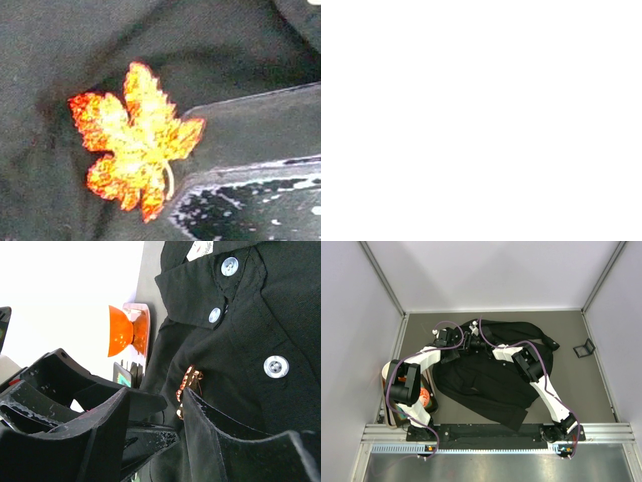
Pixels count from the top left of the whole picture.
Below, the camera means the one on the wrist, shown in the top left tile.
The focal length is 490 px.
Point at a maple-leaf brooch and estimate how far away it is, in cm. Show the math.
Pixel: (135, 139)
Endpoints: (86, 185), (168, 101)
Span in pixels = √((168 − 86)² + (185 − 101)²) = 117 px
Physical span ≈ 3.8 cm
Distance = focal length × physical span / span in pixels = 490 × 3.8 / 117 = 15.9 cm
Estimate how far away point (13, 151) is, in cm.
14.8
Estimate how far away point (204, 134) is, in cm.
13.9
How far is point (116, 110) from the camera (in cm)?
15.0
